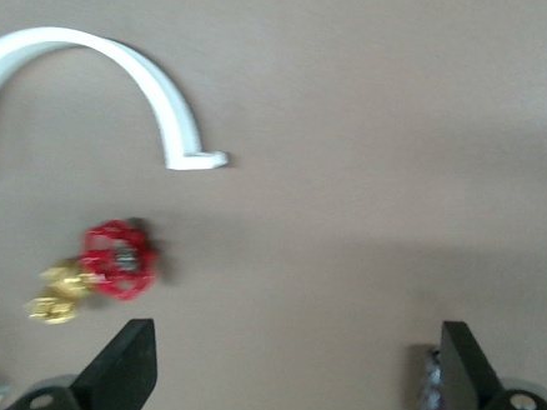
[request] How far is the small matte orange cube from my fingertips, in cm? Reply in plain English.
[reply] The camera can't see the small matte orange cube from here.
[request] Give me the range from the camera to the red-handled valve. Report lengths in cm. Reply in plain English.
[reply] That's 28.3 cm.
